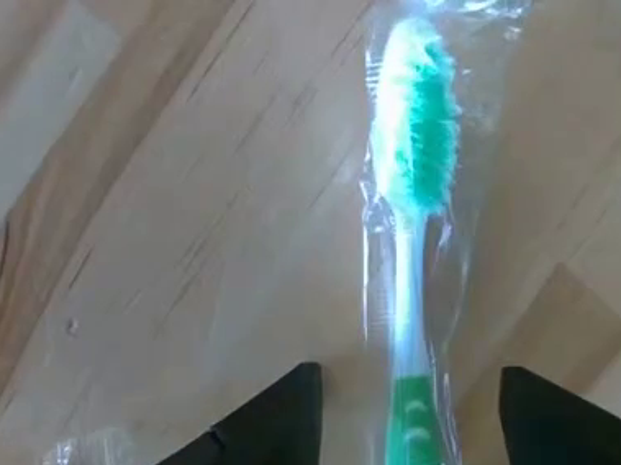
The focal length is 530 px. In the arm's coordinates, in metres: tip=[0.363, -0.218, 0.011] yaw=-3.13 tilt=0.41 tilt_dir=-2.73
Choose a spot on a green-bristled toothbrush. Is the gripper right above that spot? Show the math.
Green-bristled toothbrush: at (417, 112)
Spot straight below the gripper: (409, 391)
Gap right in the image: about -0.002 m
Gap up in the image: about 0.054 m
Image right, in the arm's axes = (cos(yaw), sin(yaw)) = (cos(-3.13), sin(-3.13)) = (-1.000, -0.012)
Image up, in the arm's axes = (-sin(yaw), cos(yaw)) = (0.012, -1.000)
Move = gap right * image right + gap up * image up = -0.002 * (-1.000, -0.012) + 0.054 * (0.012, -1.000) = (0.003, -0.054) m
New position = tip + move = (0.363, -0.218) + (0.003, -0.054) = (0.366, -0.272) m
Length of the move = sqrt(0.003^2 + (-0.054)^2) = 0.054 m
Lined up (within 0.02 m)? 0.054 >= 0.02, so no
